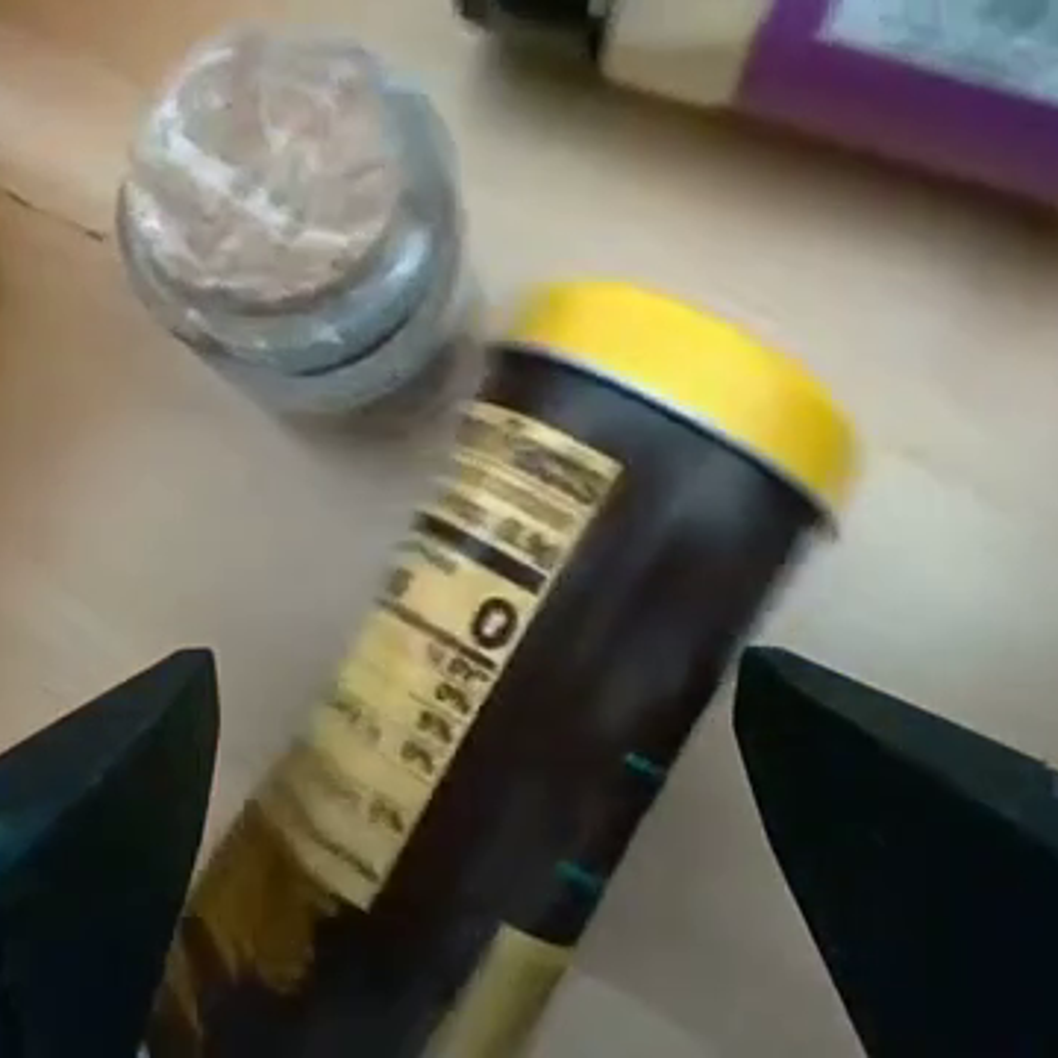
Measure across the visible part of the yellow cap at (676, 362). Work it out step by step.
Real span ~ 4.5 cm
Opposite edges: (545, 291), (857, 461)
Apparent span = sqrt((857 - 545)**2 + (461 - 291)**2) = 355 px
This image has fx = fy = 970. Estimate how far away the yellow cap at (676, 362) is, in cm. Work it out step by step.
Distance from the camera = focal length * real span / apparent span = 970 * 4.5 / 355 = 12.3 cm
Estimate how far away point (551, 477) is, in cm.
11.9
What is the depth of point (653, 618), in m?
0.114
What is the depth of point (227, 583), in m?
0.169
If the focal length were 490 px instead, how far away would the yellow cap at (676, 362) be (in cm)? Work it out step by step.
Distance from the camera = focal length * real span / apparent span = 490 * 4.5 / 355 = 6.2 cm
